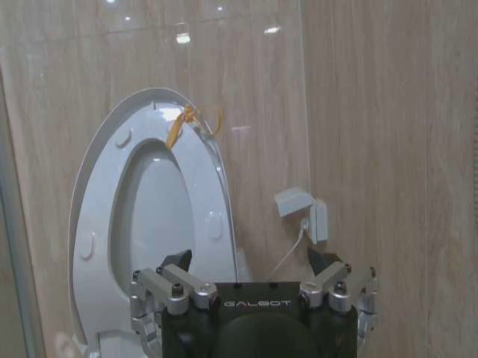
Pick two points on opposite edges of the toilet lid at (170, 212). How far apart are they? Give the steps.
True size ~ 37.9 cm
Opposite edges: (70, 226), (228, 205)
Size in the image = sqrt((228 - 70)**2 + (226 - 205)**2) = 159 px
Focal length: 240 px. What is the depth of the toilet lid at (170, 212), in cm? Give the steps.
Depth = focal length * true size / size in the image = 240 * 37.9 / 159 = 57.2 cm
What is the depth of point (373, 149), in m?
0.529
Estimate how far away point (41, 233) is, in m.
0.873
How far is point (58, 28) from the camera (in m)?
0.832
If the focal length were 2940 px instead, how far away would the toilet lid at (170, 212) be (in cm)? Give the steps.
Depth = focal length * true size / size in the image = 2940 * 37.9 / 159 = 700.8 cm
